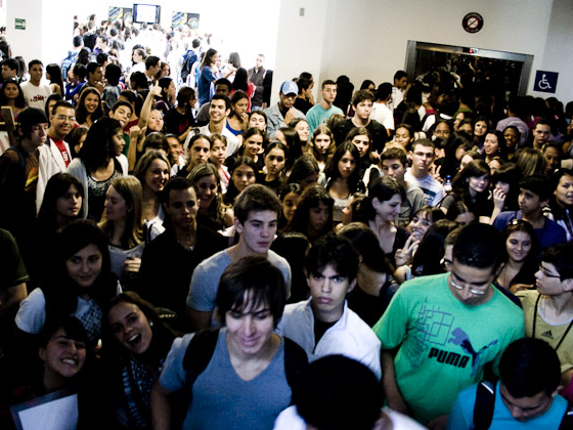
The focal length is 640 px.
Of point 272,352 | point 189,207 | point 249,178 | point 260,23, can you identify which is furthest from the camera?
point 260,23

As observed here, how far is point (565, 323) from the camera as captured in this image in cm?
322

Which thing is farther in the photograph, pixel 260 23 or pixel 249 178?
pixel 260 23

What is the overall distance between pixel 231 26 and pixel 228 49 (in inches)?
30.7

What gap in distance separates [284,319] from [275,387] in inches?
23.2

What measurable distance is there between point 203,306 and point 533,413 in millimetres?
1533

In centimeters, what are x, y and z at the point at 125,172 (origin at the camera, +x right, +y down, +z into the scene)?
(-133, -35, 519)

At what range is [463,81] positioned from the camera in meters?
13.0

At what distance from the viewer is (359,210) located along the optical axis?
4.68 m

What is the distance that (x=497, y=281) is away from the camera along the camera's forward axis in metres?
4.19

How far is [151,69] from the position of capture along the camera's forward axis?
11.7 meters

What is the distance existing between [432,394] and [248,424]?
95 centimetres

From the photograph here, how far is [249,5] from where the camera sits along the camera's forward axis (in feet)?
64.8

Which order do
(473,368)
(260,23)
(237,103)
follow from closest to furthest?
(473,368)
(237,103)
(260,23)

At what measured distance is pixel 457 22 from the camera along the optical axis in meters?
12.8

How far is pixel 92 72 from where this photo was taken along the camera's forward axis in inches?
370

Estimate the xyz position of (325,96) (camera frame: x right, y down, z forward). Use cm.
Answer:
(54, -162, 877)

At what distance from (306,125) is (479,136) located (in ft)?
7.65

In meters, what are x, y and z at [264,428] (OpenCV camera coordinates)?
(-0.08, 0.75, 2.24)

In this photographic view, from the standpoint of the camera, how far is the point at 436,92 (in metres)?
10.3

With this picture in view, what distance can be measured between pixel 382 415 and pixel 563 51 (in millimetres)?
12761

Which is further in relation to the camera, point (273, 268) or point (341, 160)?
point (341, 160)

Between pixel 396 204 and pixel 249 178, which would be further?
pixel 249 178
